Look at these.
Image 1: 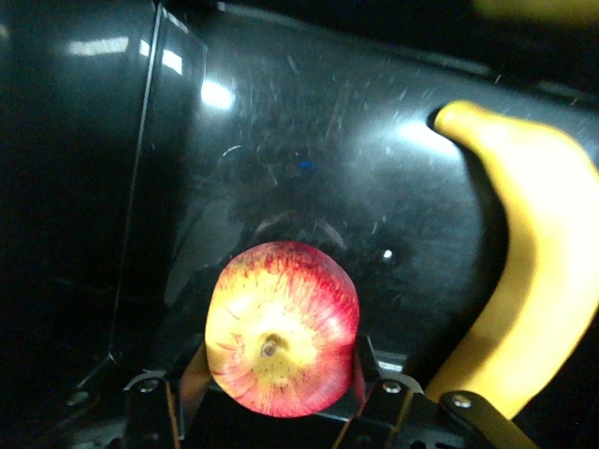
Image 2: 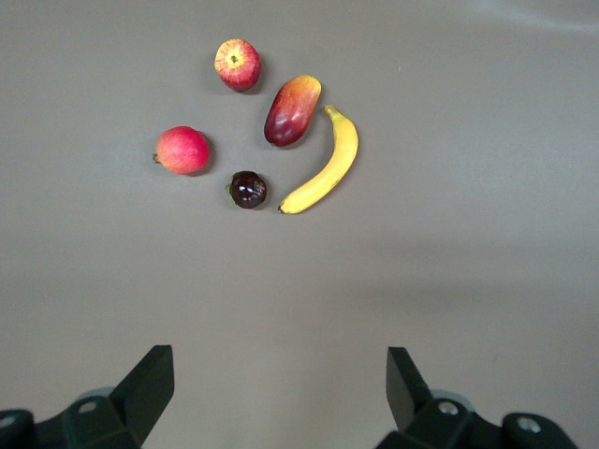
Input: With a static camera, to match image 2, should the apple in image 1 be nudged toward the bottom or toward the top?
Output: Toward the top.
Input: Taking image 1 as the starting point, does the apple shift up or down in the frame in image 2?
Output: Up.
